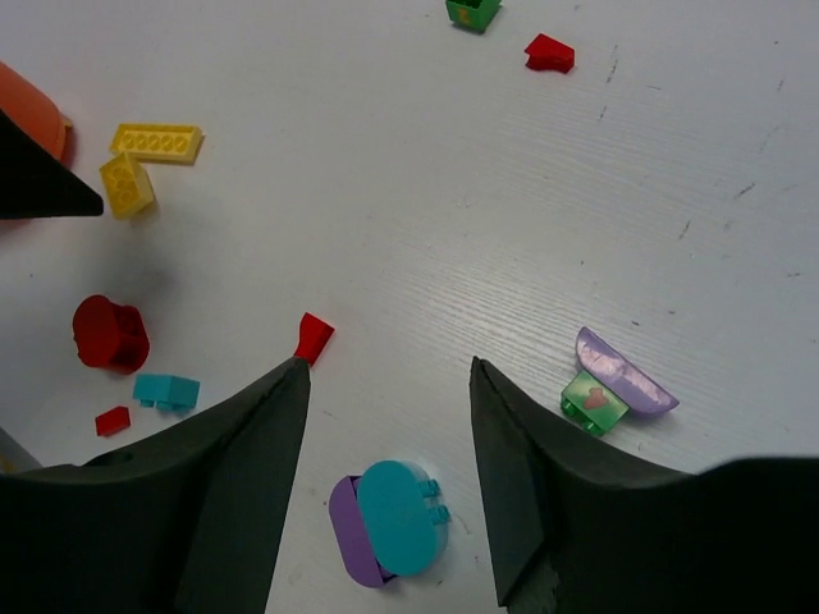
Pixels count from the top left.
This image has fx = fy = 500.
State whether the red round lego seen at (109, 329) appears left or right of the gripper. Left
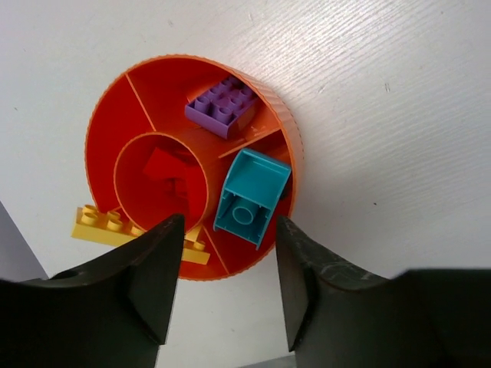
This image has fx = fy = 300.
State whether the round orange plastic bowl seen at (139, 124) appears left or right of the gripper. Left
